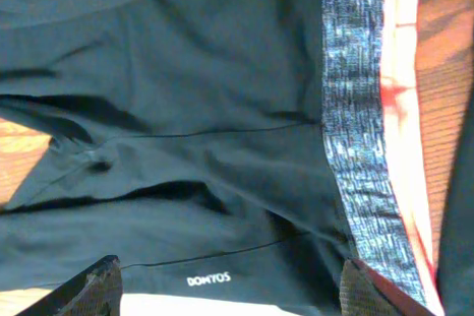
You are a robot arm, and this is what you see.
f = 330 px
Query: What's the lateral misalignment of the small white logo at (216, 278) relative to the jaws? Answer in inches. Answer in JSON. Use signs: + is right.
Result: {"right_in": -0.6}
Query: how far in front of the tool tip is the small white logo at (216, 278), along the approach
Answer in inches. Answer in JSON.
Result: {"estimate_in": 5.5}
